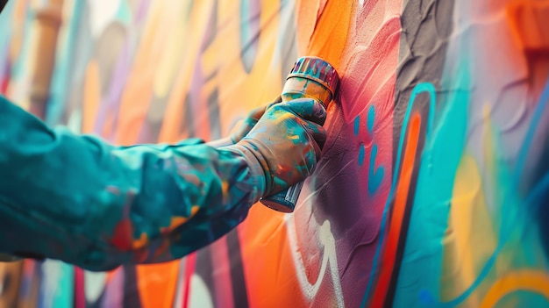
(1) How far off is the paint-stained glove at x=286, y=142 from whoever took this picture? (in centimeters) No need to be exact.
Solution: ~95 centimetres
(2) Guess how far the spray paint can is from the lens. (in centimeters) No need to be exact.
Solution: ~104 centimetres
(3) how far between the spot at pixel x=209, y=261 and the spray can cap at x=316, y=72
(in centimeters) No need to be exact.
Solution: ~40 centimetres
